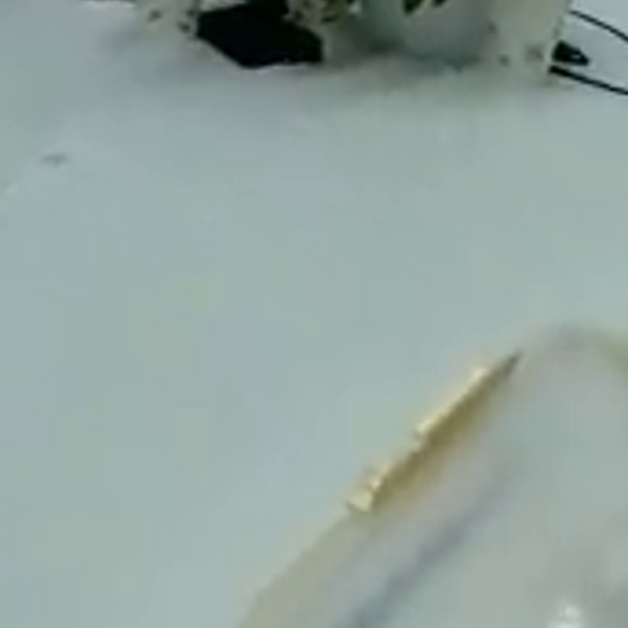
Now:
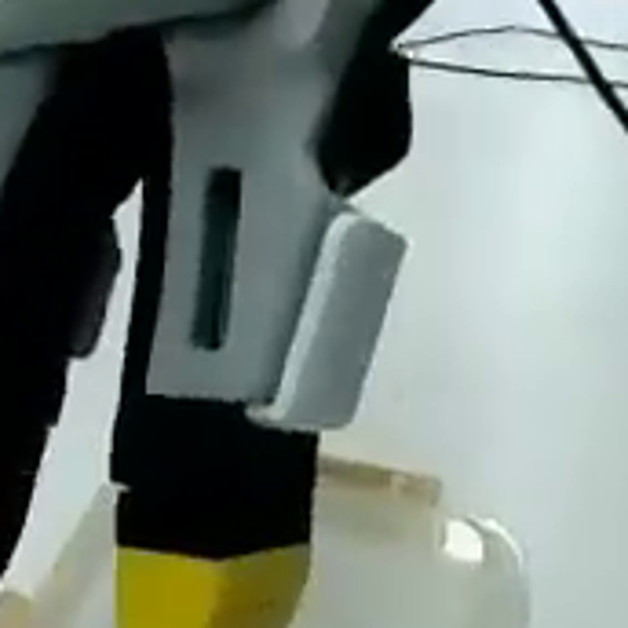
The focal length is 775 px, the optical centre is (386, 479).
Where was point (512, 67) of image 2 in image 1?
out of view
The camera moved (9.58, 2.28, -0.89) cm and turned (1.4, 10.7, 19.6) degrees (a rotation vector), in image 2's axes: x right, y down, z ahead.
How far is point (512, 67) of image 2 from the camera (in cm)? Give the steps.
Same point in image 1: out of view, so can't triangulate
Depth by eye ≈ 68.5 cm
